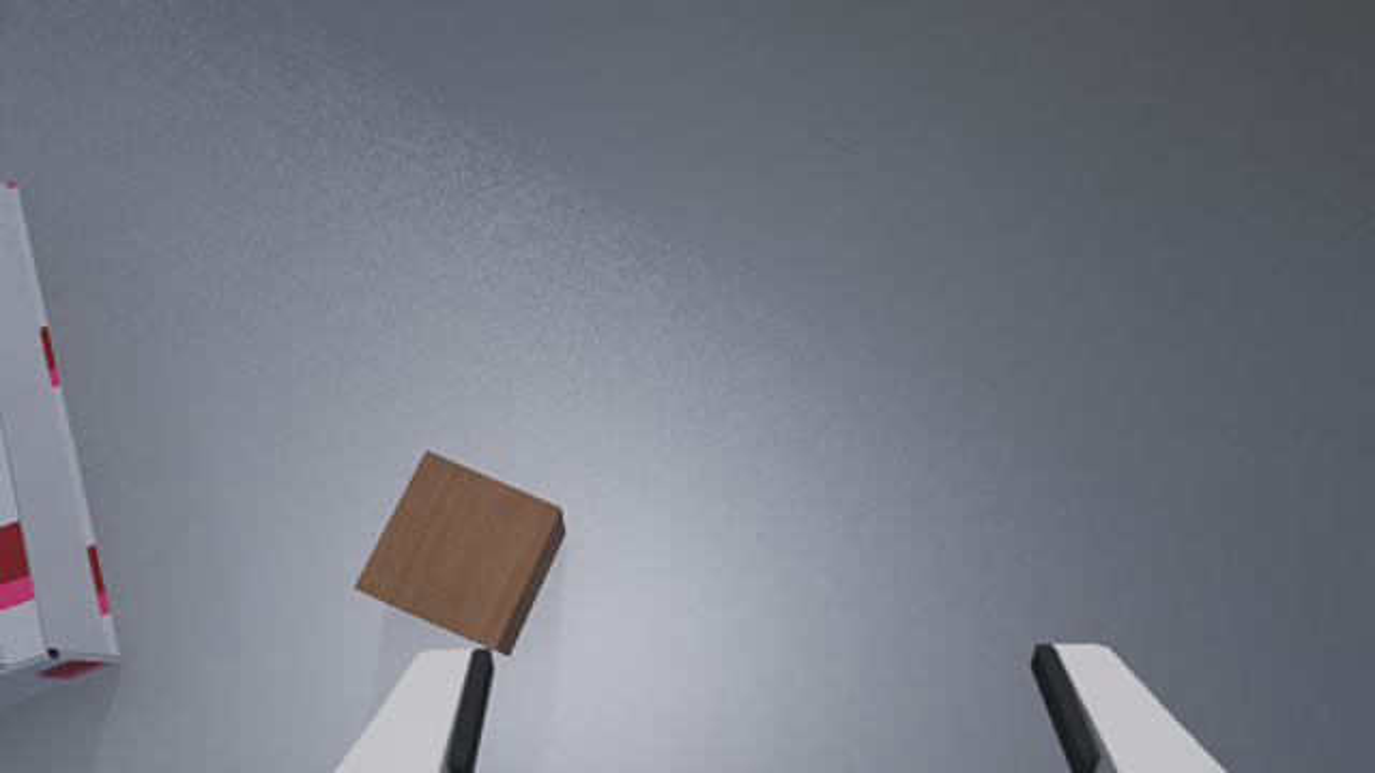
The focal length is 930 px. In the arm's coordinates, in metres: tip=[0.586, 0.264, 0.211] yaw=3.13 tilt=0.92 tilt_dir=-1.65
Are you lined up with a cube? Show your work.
Cube: at (465, 552)
Going straight down, the gripper lands at: (684, 677)
Offset right in the image ≈ -0.050 m
Offset up in the image ≈ 0.024 m
Image right, in the arm's axes = (cos(yaw), sin(yaw)) = (cos(3.13), sin(3.13)) = (-1.000, 0.012)
Image up, in the arm's axes = (-sin(yaw), cos(yaw)) = (-0.012, -1.000)
Move = offset right * image right + offset up * image up = -0.050 * (-1.000, 0.012) + 0.024 * (-0.012, -1.000) = (0.050, -0.025) m
New position = tip + move = (0.586, 0.264) + (0.050, -0.025) = (0.636, 0.239) m
Distance to move = sqrt(0.050^2 + (-0.025)^2) = 0.056 m
Lined up (within 0.02 m)? 0.056 >= 0.02, so no
